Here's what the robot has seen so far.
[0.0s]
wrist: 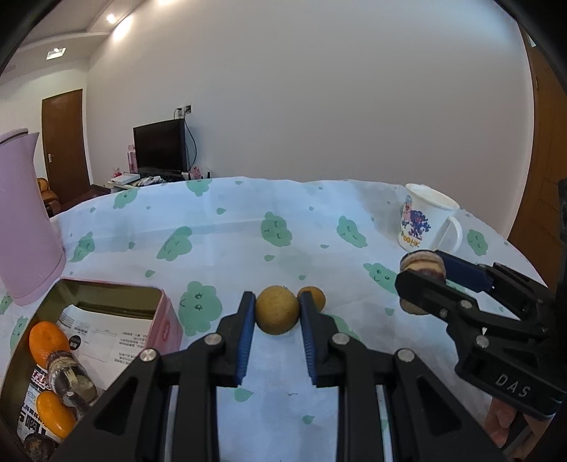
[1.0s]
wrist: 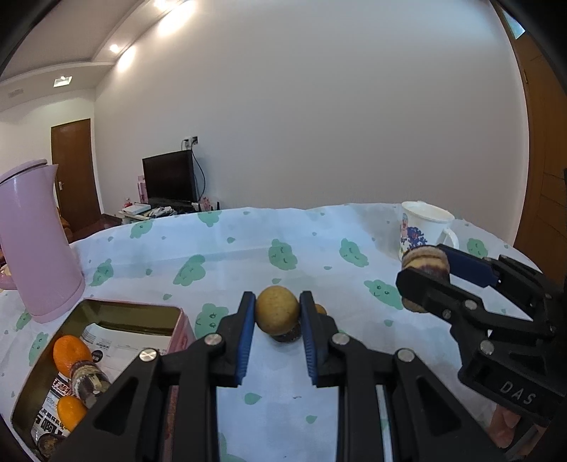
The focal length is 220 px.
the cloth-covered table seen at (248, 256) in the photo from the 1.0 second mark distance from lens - 33.9 centimeters
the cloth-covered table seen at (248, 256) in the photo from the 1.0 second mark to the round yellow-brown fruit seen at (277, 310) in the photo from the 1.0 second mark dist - 24.0 centimeters
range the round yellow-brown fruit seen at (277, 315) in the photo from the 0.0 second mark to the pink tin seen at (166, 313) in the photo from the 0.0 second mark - 9.2 centimeters
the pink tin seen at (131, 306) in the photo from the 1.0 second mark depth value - 17.7 centimeters
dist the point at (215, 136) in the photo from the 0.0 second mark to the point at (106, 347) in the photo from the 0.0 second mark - 158.9 centimeters
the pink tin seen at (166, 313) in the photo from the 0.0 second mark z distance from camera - 14.1 centimeters
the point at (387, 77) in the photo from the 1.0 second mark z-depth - 83.6 centimeters
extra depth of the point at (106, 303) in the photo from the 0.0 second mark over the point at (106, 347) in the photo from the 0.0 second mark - 2.7 centimeters
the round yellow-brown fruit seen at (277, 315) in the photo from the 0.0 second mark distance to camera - 10.4 centimeters
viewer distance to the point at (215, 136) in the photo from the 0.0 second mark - 142.1 centimeters
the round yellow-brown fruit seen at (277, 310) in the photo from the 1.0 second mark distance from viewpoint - 10.4 centimeters
